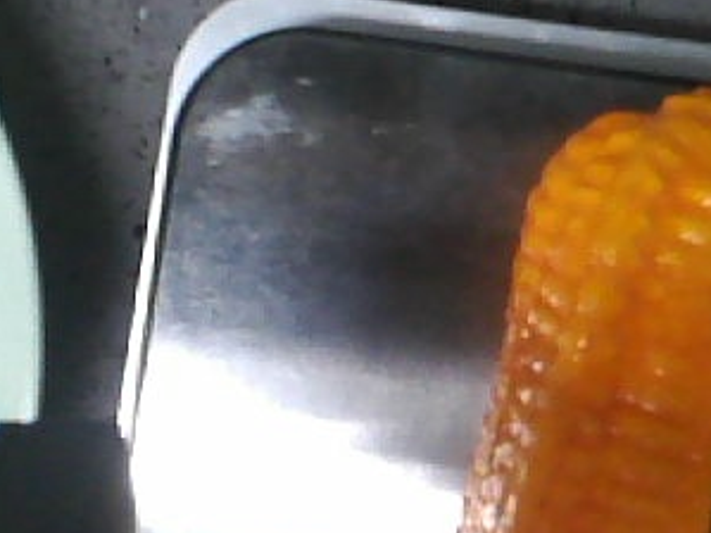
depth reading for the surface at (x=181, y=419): 19.5 centimeters
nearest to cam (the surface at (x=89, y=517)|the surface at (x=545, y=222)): the surface at (x=89, y=517)
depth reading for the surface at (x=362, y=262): 19.0 centimeters
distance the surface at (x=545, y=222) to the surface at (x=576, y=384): 2.1 centimeters
